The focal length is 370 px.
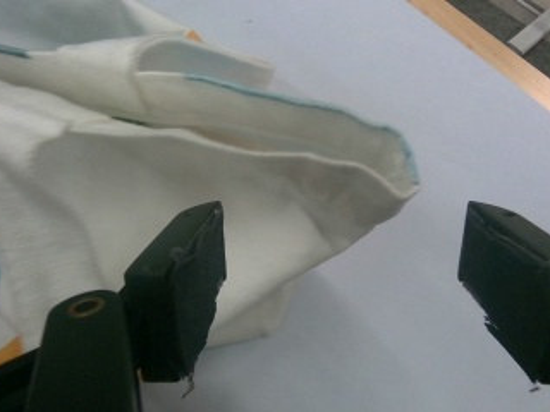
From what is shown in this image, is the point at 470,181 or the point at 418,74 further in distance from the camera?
the point at 418,74

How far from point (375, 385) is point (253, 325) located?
7.6 centimetres

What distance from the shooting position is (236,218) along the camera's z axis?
14.3 cm

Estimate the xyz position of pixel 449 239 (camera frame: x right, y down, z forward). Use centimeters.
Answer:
(11.5, 2.2, 23.7)

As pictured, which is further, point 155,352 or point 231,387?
point 231,387

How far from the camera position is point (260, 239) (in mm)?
144

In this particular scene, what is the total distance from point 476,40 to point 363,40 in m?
0.124

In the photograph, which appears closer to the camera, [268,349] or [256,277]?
[256,277]

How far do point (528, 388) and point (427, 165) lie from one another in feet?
0.497

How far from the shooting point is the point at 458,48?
307 millimetres

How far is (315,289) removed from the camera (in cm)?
22.1

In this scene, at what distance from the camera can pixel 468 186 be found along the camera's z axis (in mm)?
254

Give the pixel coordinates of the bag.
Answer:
(205, 172)

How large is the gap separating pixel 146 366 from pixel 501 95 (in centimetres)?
32.5

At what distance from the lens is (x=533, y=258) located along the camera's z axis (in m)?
0.068

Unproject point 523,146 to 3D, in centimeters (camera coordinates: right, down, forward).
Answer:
(19.1, -4.6, 26.9)

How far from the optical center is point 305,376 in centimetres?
20.2

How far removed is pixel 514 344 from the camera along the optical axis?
0.242 ft
